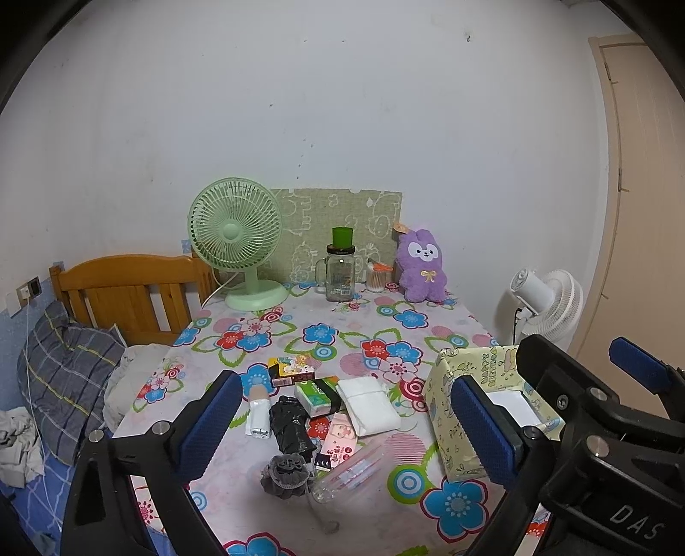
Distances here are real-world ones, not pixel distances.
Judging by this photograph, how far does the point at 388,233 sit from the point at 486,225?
348mm

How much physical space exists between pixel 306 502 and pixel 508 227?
964 mm

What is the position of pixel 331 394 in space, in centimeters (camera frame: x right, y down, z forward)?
(-1.9, 13.2, 34.8)

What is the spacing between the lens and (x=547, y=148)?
65.0cm

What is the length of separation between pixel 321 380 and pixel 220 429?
29.2 centimetres

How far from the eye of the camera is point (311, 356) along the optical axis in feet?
1.565

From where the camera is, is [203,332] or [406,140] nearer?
[203,332]

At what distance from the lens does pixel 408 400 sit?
0.380m

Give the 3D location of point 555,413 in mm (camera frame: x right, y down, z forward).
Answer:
(305, 167, 265)

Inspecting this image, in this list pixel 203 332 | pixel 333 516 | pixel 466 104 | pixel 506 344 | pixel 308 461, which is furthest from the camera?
pixel 506 344

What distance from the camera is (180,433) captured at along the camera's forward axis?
2.55 inches

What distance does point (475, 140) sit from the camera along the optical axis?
25.65 inches

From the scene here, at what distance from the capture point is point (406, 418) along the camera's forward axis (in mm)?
345

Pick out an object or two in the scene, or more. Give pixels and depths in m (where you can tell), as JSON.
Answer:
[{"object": "flowered table", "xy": [343, 338], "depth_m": 0.534}, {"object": "clear bag", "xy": [355, 468]}, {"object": "purple plush rabbit", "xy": [422, 265], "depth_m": 0.689}, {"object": "grey scrunchie", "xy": [287, 471], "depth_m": 0.215}, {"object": "green fan", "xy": [240, 240], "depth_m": 0.515}, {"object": "white soft pack", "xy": [370, 404], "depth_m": 0.328}]

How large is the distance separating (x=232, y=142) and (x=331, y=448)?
776 millimetres

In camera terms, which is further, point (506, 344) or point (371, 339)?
point (506, 344)

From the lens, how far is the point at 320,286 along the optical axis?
2.543 ft

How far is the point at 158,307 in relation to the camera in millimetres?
778
